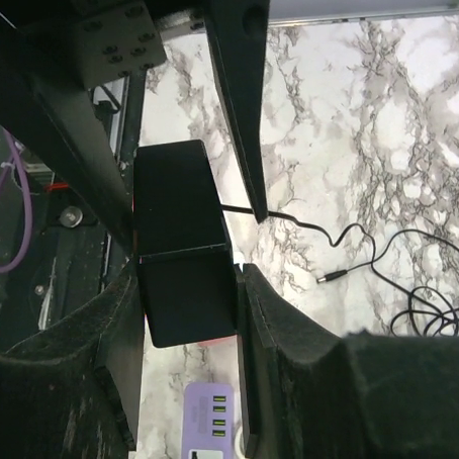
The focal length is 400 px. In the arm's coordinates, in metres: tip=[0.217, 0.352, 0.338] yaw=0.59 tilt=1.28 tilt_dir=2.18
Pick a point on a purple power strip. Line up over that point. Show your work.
Purple power strip: at (207, 428)
Going straight down, the gripper lands at: (200, 271)
Offset right in the picture ≈ -0.031 m
Offset up in the picture ≈ -0.075 m
Picture right, in the arm's axes = (cos(yaw), sin(yaw)) = (cos(0.59), sin(0.59)) = (0.831, 0.556)
Picture up, in the arm's axes = (-sin(yaw), cos(yaw)) = (-0.556, 0.831)
Move = offset right × picture right + offset up × picture up = -0.031 × (0.831, 0.556) + (-0.075) × (-0.556, 0.831) = (0.016, -0.080) m
Target = tip + move = (0.217, 0.352) + (0.016, -0.080) = (0.233, 0.272) m
Length of the move = √(0.016² + (-0.080)²) = 0.082 m
Lined up before moving (within 0.02 m)? 0.082 ≥ 0.02, so no
